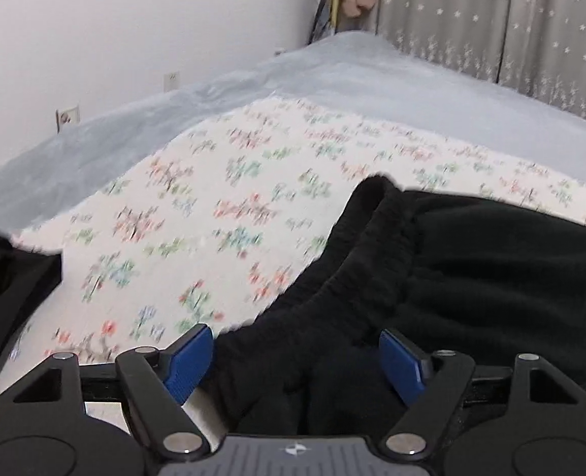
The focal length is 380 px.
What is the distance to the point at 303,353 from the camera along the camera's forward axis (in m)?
0.191

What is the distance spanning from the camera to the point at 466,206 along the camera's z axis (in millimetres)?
313

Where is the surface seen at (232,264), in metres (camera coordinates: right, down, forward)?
(-0.046, 0.020, 0.285)

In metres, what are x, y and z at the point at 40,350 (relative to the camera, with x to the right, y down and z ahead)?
(-0.165, 0.072, 0.199)

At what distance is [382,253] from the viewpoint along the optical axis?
0.256 metres

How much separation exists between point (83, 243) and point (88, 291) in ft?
0.210

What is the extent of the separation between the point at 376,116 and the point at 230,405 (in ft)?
1.747

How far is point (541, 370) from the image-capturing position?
0.080 meters

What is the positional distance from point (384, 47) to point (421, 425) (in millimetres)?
1329

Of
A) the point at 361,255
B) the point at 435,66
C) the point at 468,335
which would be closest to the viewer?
the point at 468,335

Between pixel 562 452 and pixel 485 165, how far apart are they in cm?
48.5

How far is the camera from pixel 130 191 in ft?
1.184

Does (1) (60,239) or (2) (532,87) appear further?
(2) (532,87)

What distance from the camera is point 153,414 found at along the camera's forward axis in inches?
2.69

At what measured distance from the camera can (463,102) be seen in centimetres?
75.5

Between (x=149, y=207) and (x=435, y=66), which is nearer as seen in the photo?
(x=149, y=207)

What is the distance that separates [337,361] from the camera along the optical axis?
0.186 metres

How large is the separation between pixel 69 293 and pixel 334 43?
3.624ft

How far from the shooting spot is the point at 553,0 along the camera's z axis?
1363 millimetres

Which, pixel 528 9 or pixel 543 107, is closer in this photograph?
pixel 543 107

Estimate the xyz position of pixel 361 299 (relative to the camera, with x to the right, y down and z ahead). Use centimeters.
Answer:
(4.2, 3.7, 22.5)

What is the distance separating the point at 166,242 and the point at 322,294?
146mm

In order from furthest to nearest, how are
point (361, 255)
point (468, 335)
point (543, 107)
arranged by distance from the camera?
1. point (543, 107)
2. point (361, 255)
3. point (468, 335)
